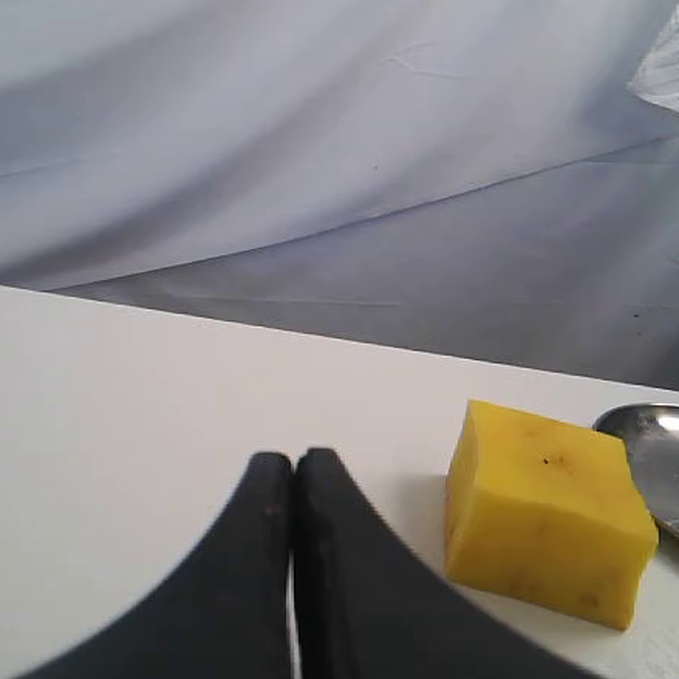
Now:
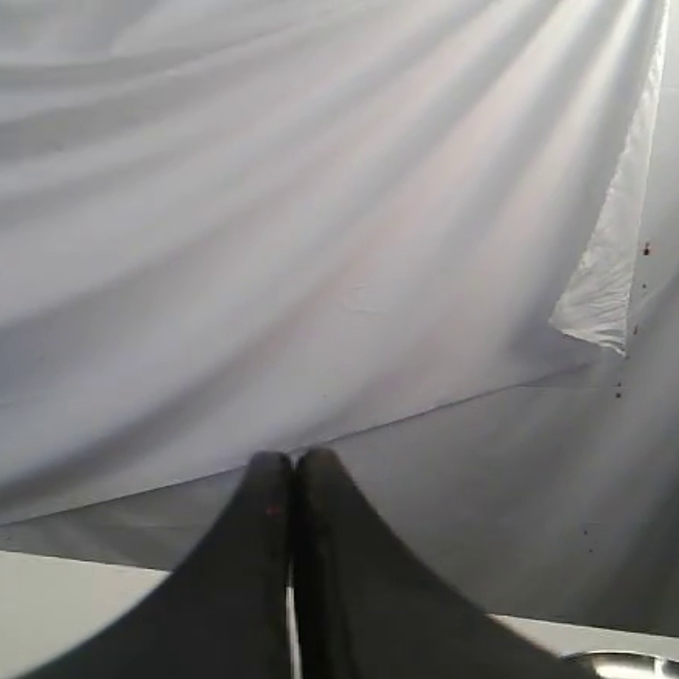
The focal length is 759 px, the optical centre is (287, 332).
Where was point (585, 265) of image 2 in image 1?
[677, 19]
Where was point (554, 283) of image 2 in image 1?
[640, 41]
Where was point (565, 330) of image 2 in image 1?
[645, 96]
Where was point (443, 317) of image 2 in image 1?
[510, 80]
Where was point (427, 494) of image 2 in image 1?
[476, 274]
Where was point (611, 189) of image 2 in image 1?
out of view
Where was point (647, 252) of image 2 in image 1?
out of view
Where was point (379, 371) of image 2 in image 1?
[435, 142]
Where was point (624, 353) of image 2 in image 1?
out of view
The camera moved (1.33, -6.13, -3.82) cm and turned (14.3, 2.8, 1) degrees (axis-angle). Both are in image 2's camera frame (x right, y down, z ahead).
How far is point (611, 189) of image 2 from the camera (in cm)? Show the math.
In image 1: out of view, so can't triangulate
Depth by eye ≈ 128.0 cm
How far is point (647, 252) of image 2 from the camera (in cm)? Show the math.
In image 1: out of view, so can't triangulate
Depth by eye ≈ 131.0 cm
